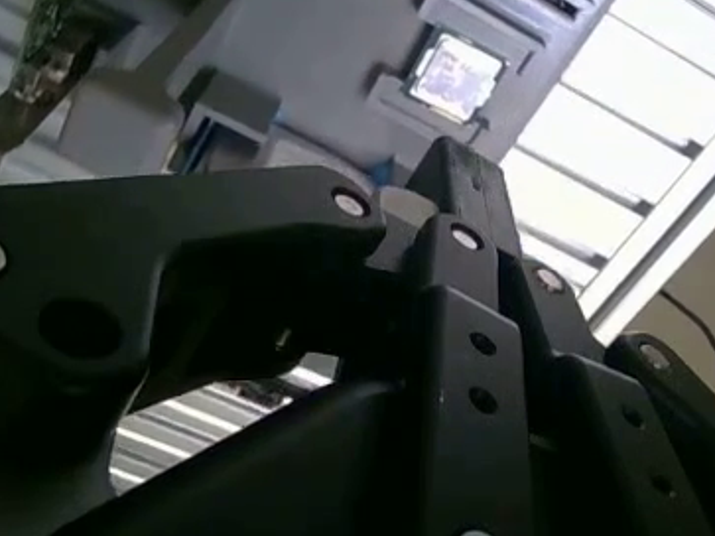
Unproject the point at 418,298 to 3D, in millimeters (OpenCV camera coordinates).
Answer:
(8, 4, 100)

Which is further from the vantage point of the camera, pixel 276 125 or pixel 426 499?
pixel 276 125

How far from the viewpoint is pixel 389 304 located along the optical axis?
11.1 centimetres

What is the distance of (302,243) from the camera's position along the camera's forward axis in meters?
0.102

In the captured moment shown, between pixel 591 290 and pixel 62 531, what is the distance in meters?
0.393

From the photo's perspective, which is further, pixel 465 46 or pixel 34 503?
pixel 465 46

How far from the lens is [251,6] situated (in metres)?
0.341

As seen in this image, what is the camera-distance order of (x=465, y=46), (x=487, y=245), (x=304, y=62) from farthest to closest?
(x=304, y=62) > (x=465, y=46) > (x=487, y=245)

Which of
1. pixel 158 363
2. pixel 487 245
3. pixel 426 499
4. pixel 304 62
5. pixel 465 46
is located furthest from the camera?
pixel 304 62

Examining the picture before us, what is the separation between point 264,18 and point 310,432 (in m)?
0.295

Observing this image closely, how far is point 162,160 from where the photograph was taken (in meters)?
0.239

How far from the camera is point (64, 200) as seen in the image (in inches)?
3.41

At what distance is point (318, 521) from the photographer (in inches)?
2.79

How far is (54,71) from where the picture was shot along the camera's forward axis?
0.309 meters

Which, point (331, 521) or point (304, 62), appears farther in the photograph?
point (304, 62)

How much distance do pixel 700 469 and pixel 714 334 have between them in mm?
1524

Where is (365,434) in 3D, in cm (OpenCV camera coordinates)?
(0.1, 1.7, 8.3)

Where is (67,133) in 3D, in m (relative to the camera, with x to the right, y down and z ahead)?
(-0.083, -0.039, 0.231)

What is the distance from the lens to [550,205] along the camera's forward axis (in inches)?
15.60

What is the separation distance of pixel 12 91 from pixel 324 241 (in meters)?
0.231

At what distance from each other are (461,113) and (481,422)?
287mm

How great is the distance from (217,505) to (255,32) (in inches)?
12.16

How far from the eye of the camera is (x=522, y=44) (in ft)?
1.087
